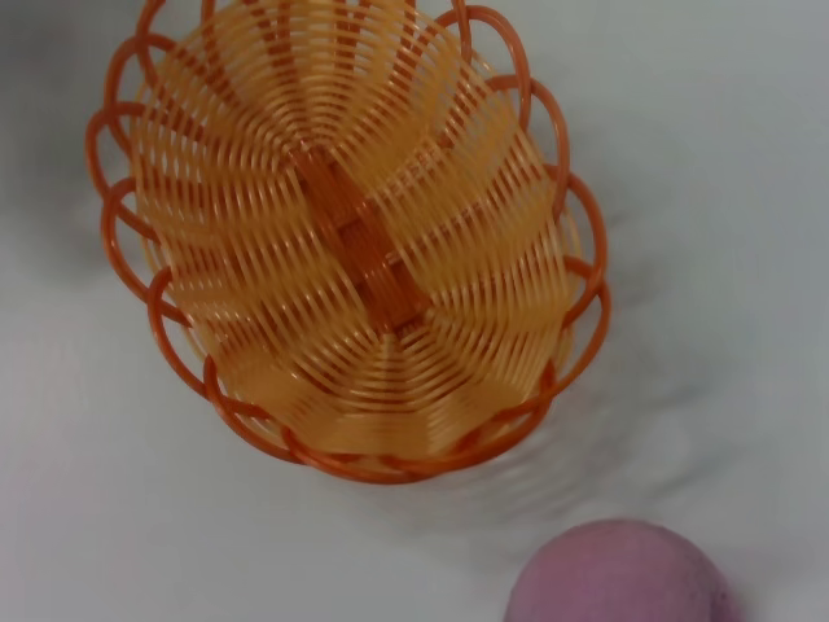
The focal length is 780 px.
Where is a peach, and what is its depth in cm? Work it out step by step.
Position in the image: (622, 575)
Edge pixels: (522, 570), (719, 570)
Apparent size = 719 - 522 = 197 px
Actual size ≈ 4.9 cm
Depth = focal length · actual size / apparent size = 780 · 4.9 / 197 = 19.4 cm
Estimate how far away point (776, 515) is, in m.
0.209
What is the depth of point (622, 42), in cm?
27.7
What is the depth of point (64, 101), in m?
0.289
